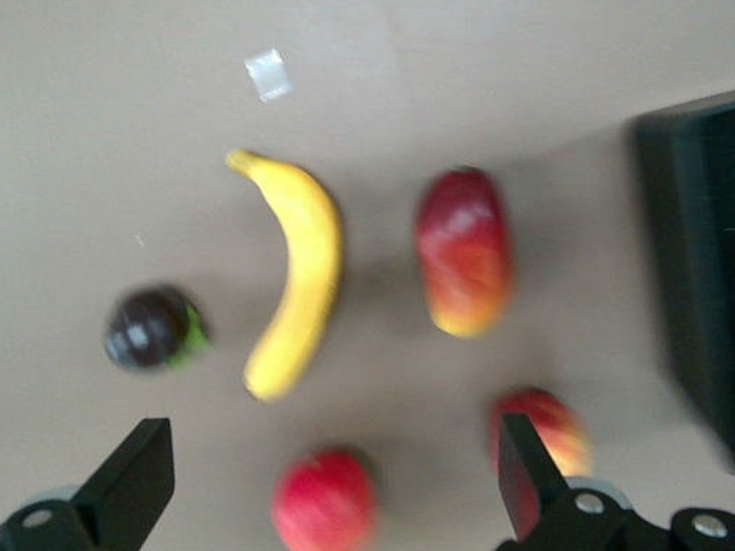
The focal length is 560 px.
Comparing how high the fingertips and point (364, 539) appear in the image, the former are higher.
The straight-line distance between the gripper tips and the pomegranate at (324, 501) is 29 centimetres.
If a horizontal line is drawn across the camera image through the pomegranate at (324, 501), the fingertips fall above it.
